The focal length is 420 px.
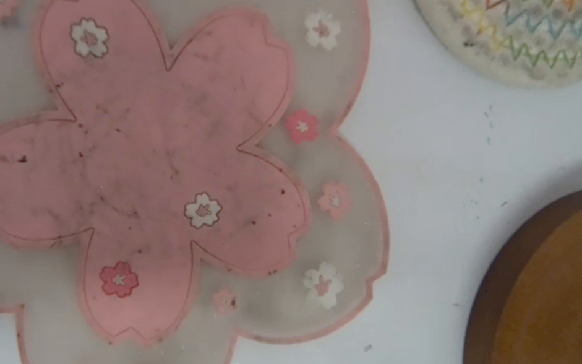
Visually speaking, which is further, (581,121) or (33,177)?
(581,121)

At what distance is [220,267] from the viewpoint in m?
0.135

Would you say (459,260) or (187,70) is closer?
(187,70)

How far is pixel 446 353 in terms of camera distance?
170mm

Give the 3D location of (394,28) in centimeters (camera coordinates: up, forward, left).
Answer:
(4.7, 15.2, -3.2)

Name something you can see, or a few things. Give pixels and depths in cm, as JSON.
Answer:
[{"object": "pink flower mat", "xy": [134, 170], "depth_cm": 12.1}]

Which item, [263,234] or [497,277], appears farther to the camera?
[497,277]

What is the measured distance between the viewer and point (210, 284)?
13.4 centimetres

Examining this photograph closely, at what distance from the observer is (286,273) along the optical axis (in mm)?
144

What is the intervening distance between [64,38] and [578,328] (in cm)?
20.1

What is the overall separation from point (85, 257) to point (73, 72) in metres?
0.052

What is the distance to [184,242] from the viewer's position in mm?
129

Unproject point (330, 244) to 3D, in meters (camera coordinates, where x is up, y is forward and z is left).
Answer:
(-0.020, 0.149, -0.012)

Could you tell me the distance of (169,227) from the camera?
127mm

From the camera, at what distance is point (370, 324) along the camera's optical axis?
0.157m

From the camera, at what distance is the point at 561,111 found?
0.181 meters

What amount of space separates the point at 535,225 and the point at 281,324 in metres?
0.096
